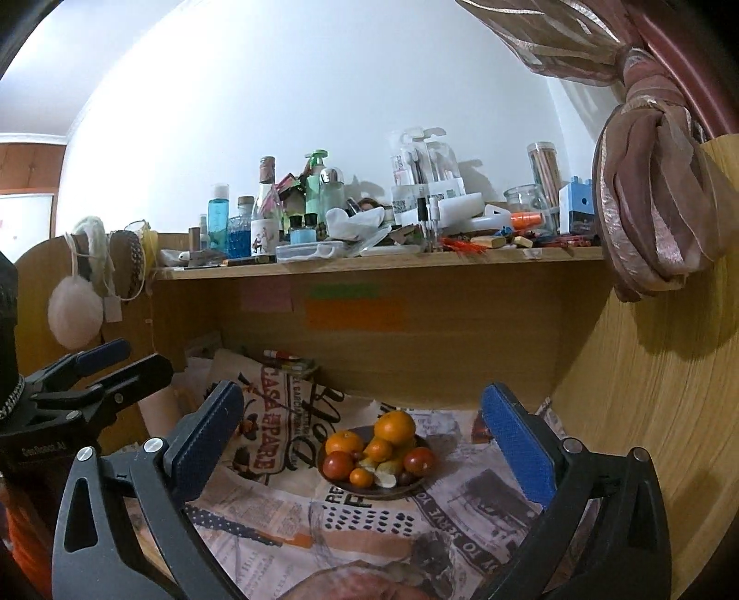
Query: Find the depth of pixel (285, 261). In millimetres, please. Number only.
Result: 338
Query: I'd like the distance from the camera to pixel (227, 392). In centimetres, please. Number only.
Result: 9.2
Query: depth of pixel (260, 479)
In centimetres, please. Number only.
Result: 38.3
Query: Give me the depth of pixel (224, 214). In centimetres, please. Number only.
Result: 50.3
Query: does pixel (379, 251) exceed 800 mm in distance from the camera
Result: No.
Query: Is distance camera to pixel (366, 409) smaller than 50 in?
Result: Yes.
